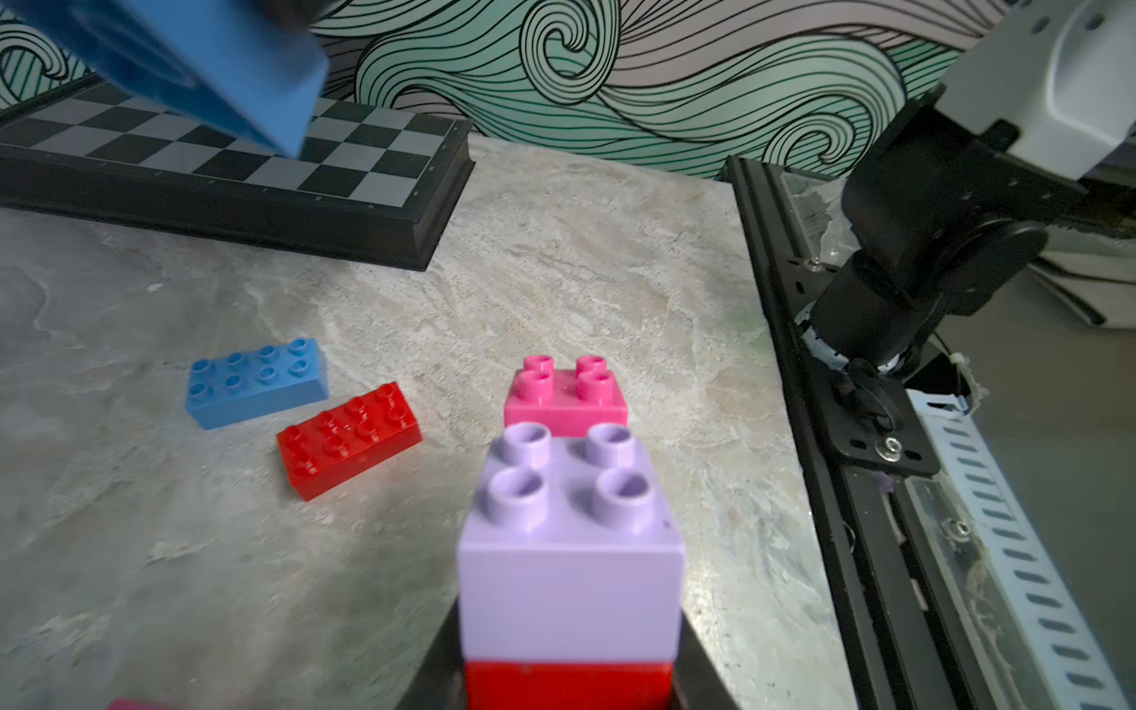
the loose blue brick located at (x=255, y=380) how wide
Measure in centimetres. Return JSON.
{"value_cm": 4}

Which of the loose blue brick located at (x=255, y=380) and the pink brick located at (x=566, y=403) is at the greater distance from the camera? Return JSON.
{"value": "loose blue brick"}

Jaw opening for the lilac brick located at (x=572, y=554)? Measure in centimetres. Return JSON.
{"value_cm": 3}

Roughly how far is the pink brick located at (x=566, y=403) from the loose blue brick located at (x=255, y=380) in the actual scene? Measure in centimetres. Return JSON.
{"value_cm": 22}

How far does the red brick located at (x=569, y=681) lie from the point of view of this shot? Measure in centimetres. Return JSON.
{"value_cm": 6}

